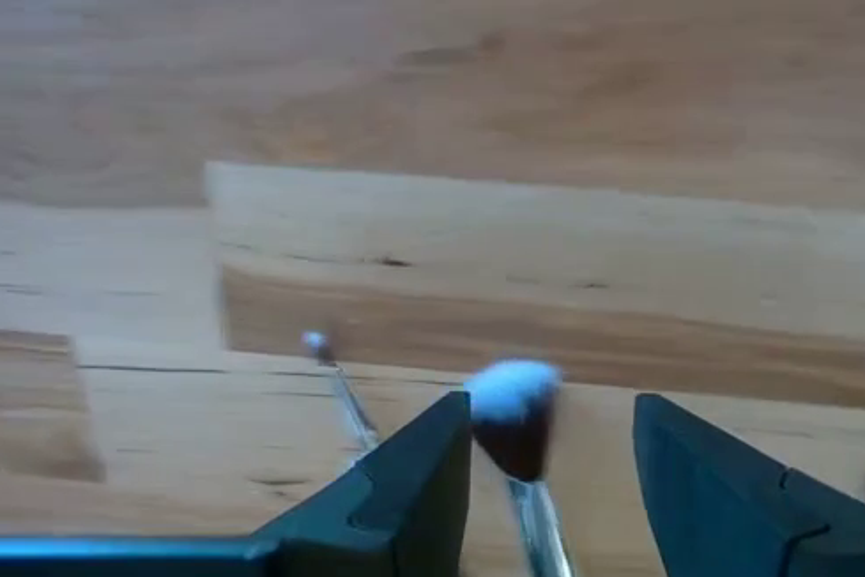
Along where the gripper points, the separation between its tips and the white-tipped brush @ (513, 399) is 0.02m.
